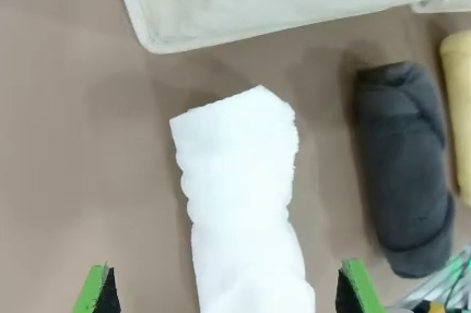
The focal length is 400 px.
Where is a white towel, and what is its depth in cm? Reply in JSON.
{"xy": [238, 221], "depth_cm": 24.9}
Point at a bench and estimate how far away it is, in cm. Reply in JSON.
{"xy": [14, 168], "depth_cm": 24.6}
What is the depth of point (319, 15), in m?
0.293
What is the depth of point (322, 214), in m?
0.355
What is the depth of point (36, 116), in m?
0.251
